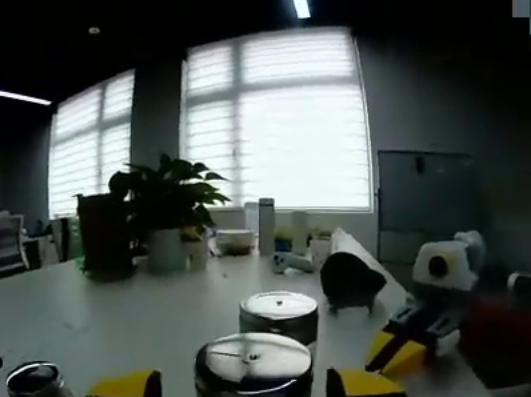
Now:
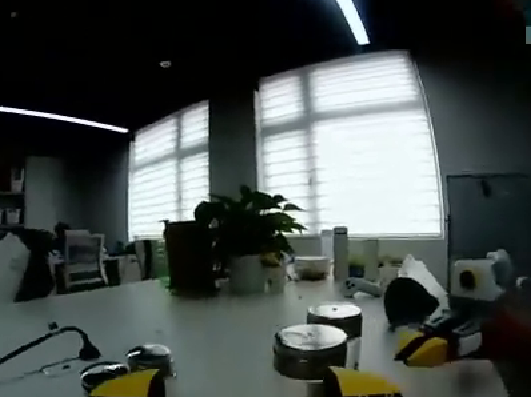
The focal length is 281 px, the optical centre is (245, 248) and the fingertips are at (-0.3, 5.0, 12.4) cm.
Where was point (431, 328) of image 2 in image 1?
[398, 324]
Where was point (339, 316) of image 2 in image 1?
[287, 314]
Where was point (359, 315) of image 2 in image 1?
[314, 311]
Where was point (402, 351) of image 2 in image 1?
[375, 358]
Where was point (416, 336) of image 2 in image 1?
[388, 339]
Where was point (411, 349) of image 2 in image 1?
[386, 357]
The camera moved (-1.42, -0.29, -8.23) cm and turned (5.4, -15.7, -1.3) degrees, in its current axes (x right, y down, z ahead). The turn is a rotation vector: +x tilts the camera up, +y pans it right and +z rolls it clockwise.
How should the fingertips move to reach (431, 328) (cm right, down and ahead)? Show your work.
Same point in image 1: (398, 324)
Lens distortion: too large to triangulate
Estimated depth ≈ 26.8 cm
Right of the camera ≈ 21.9 cm
Down from the camera ≈ 9.4 cm
From the fingertips = (right, down, depth) − fingertips = (21.9, 9.4, 26.8) − (-0.3, 5.0, 12.4) = (22.2, 4.4, 14.4) cm
Between the fingers? no
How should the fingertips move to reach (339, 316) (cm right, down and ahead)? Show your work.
Same point in image 1: (287, 314)
Lens distortion: too large to triangulate
Estimated depth ≈ 23.6 cm
Right of the camera ≈ 8.4 cm
Down from the camera ≈ 6.1 cm
From the fingertips = (right, down, depth) − fingertips = (8.4, 6.1, 23.6) − (-0.3, 5.0, 12.4) = (8.7, 1.1, 11.2) cm
Between the fingers? no
